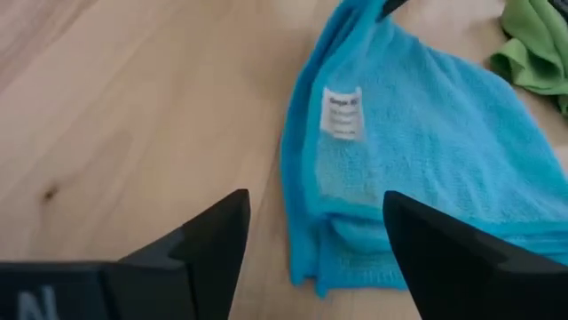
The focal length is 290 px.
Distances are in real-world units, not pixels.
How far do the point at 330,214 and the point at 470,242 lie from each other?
0.061 m

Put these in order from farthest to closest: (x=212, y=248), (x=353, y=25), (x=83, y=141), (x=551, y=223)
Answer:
1. (x=551, y=223)
2. (x=353, y=25)
3. (x=83, y=141)
4. (x=212, y=248)

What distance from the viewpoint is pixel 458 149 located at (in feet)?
0.579

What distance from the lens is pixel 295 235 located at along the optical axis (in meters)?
0.116

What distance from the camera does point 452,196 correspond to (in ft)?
0.515

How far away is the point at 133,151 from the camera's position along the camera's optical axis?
10.3 centimetres

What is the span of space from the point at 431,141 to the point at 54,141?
0.181 metres

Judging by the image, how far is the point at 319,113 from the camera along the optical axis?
0.139m

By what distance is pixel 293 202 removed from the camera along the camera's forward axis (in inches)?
4.75

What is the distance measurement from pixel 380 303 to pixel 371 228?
3.1 cm

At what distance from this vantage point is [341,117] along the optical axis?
14.6 centimetres

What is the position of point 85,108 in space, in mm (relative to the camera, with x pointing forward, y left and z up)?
(102, 71, 18)

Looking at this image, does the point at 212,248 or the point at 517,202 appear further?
the point at 517,202

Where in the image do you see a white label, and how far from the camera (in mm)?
[343, 113], 147 mm

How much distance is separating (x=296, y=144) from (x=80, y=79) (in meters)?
0.089

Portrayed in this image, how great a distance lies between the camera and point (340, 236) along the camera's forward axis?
0.398ft

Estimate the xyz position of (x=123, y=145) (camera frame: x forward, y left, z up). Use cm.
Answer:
(10.3, 5.7, 0.5)

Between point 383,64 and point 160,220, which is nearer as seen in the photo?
point 160,220
